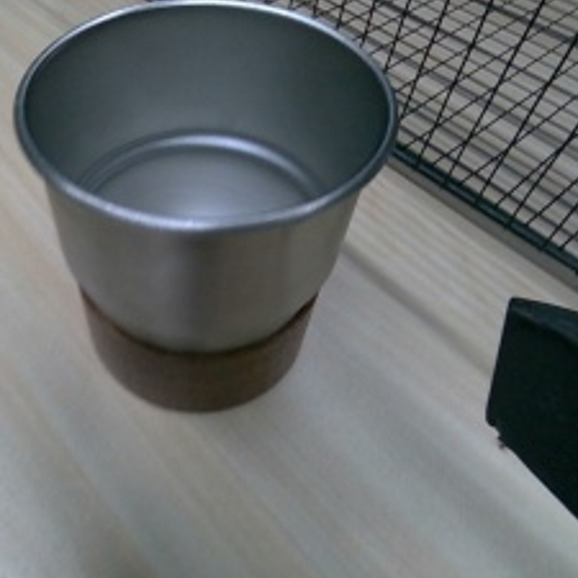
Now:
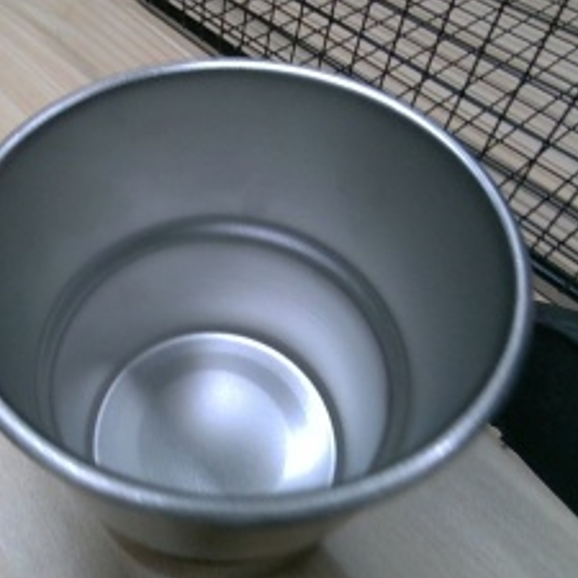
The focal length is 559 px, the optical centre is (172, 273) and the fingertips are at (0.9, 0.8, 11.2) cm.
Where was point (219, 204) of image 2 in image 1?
[200, 117]
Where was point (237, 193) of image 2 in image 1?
[213, 109]
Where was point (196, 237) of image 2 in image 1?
[183, 147]
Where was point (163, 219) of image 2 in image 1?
[158, 129]
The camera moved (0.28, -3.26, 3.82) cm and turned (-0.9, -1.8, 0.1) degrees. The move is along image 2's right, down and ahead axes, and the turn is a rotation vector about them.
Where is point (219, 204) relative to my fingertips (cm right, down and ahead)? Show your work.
In image 1: (200, 117)
Lens distortion: small
Without the rotation = (200, 117) rotated by (0.9, 1.8, -0.1) degrees = (218, 107)
Shift in y = 107 − 204 = -97 px
Pixels from centre = 107 − 273 = -166 px
Depth = (focal length × move down − pixels from centre × move ahead) / shift = (559 × (-3.26) − (-166) × 3.82) / (-97) = (-1822.34 − (-634.12)) / (-97) = -1188.22 / (-97) = 12.2 cm
Right of the camera = (x − centre x) × depth / focal length = (219 − 172) × 12.2 / 559 = 1.0 cm
Down from the camera = (y − centre y) × depth / focal length = (204 − 273) × 12.2 / 559 = -1.5 cm
From the fingertips = (right, down, depth) − fingertips = (1.0, -1.5, 12.2) − (0.9, 0.8, 11.2) = (0.1, -2.3, 1.0) cm
Would the fingertips close on that exact spot? no
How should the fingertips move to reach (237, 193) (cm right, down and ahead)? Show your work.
In image 1: (213, 109)
Lens distortion: small
Without the rotation = (213, 109) rotated by (0.9, 1.8, -0.1) degrees = (231, 99)
Shift in y = 99 − 193 = -94 px
Pixels from centre = 99 − 273 = -174 px
Depth = (focal length × move down − pixels from centre × move ahead) / shift = (559 × (-3.26) − (-174) × 3.82) / (-94) = (-1822.34 − (-664.68)) / (-94) = -1157.66 / (-94) = 12.3 cm
Right of the camera = (x − centre x) × depth / focal length = (237 − 172) × 12.3 / 559 = 1.4 cm
Down from the camera = (y − centre y) × depth / focal length = (193 − 273) × 12.3 / 559 = -1.8 cm
From the fingertips = (right, down, depth) − fingertips = (1.4, -1.8, 12.3) − (0.9, 0.8, 11.2) = (0.5, -2.6, 1.1) cm
Would the fingertips close on that exact spot? no
